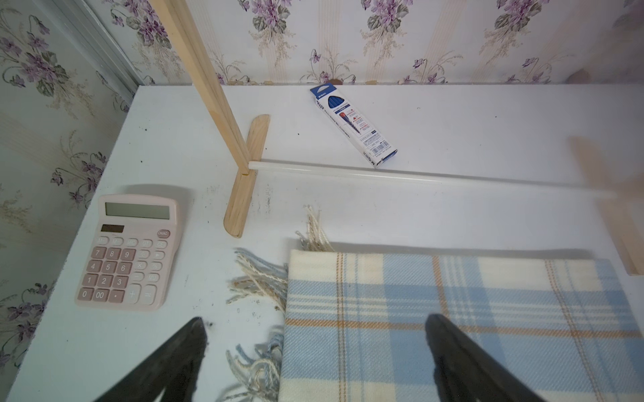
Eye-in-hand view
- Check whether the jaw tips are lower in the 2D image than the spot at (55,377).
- No.
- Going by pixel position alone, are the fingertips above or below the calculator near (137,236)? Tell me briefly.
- The fingertips appear below the calculator near (137,236) in the frame.
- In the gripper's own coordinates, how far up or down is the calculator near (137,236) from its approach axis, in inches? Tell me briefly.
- Go 4.1 in down.
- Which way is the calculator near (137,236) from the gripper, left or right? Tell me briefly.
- From what I can see, left.
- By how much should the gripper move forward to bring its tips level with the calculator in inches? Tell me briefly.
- It's 8.1 in.
